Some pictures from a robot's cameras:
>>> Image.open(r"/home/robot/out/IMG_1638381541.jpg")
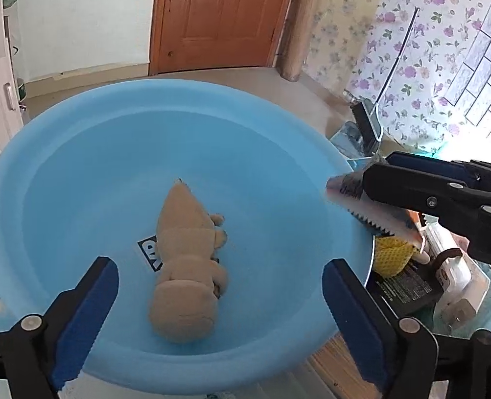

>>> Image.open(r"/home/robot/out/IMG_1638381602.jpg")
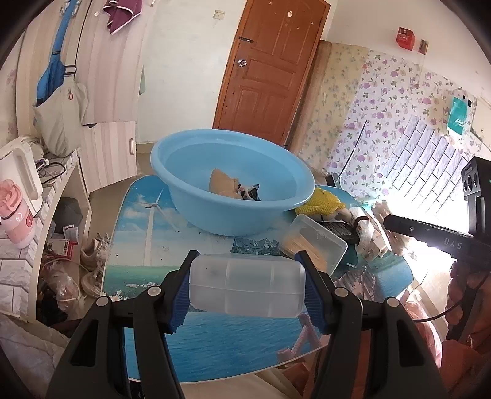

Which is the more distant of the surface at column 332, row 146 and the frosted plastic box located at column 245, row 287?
The surface at column 332, row 146
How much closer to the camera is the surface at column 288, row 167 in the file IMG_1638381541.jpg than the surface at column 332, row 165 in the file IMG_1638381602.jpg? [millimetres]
1374 millimetres
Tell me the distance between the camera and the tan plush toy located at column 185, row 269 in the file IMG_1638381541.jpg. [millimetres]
174 millimetres
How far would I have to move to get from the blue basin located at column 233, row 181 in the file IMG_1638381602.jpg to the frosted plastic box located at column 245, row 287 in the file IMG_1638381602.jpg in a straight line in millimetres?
232 millimetres
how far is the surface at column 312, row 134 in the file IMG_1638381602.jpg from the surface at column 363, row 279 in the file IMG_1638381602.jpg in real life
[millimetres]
1812 millimetres
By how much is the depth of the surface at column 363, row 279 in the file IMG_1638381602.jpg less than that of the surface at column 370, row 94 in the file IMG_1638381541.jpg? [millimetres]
1213 millimetres
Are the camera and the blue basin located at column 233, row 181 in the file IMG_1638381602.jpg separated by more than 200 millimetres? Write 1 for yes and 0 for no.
1
